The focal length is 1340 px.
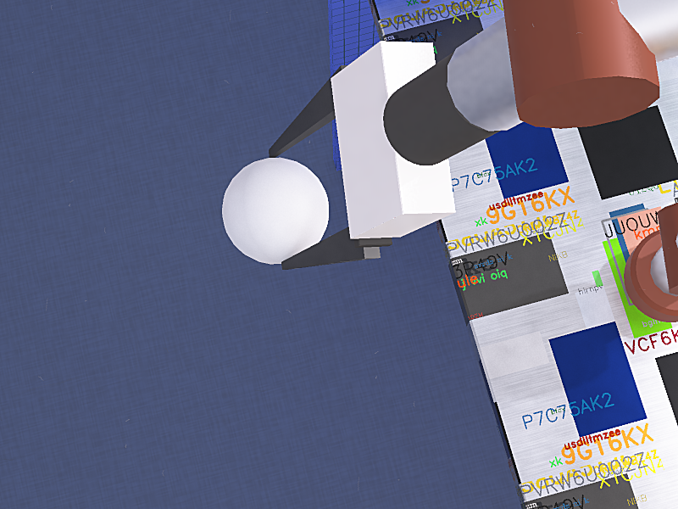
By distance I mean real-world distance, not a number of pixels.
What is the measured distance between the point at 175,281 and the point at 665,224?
109.1cm

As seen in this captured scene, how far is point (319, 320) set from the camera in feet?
6.523

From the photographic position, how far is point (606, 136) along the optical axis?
3.877 feet

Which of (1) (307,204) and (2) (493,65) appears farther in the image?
(1) (307,204)

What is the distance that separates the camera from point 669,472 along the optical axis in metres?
1.109

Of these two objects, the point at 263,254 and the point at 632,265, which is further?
the point at 632,265

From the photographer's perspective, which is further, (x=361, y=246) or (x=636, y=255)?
(x=636, y=255)

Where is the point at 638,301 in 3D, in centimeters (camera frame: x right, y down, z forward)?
(25.1, 3.9, 112.5)

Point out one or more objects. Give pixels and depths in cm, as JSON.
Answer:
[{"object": "ball", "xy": [275, 209], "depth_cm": 80.6}]

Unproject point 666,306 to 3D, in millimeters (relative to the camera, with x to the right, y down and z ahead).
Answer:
(271, 43, 1108)

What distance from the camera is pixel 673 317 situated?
1.117m

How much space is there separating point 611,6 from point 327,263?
28.8 centimetres

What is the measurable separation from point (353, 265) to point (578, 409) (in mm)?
910

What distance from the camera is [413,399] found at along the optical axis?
77.11 inches

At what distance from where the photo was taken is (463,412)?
1953mm

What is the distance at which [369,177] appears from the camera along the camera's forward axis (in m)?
0.688

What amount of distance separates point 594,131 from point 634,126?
36mm

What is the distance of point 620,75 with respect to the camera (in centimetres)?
51.3
